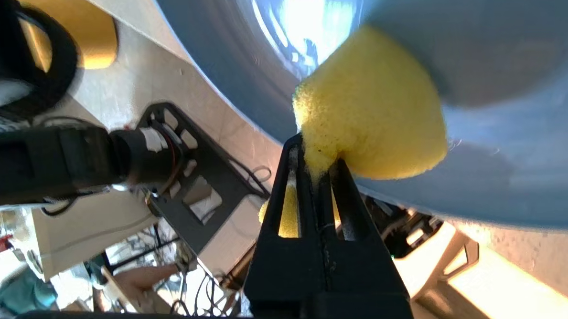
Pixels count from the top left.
What is the distance between the camera and the spot at pixel column 205, row 119? Tell me briefly.
Somewhere near 1.70 metres.
Find the depth of the spot at pixel column 513, row 293. Tell me briefly.
1.07 metres.
How far off is the spot at pixel column 47, row 258 from whoever took this picture? Tell me briefly.
Estimated at 1.29 metres.
which is nearer, the spot at pixel column 175, row 134 or the spot at pixel column 250, row 148
Tell me briefly.
Pretty sure it's the spot at pixel column 175, row 134.
Is the spot at pixel column 10, row 201 more remote from the camera than the spot at pixel column 69, row 294?
nope
distance the spot at pixel column 69, row 294 and the spot at pixel column 175, row 134
Tell me briefly.
Somewhere around 3.62 metres.
The spot at pixel column 250, row 148 and the spot at pixel column 10, row 201: distance? Tell me briefly.
1.29 metres or so.
